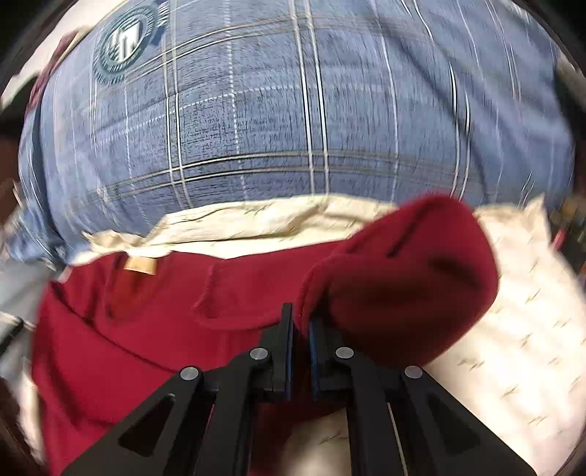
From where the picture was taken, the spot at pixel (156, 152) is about 22 centimetres away.
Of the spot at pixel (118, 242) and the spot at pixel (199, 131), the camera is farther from the spot at pixel (118, 242).
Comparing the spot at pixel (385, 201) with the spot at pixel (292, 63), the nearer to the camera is the spot at pixel (292, 63).
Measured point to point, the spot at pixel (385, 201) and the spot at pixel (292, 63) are 17 centimetres apart.
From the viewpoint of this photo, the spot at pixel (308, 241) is 22 centimetres away.
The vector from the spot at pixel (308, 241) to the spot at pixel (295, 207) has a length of 4 centimetres.
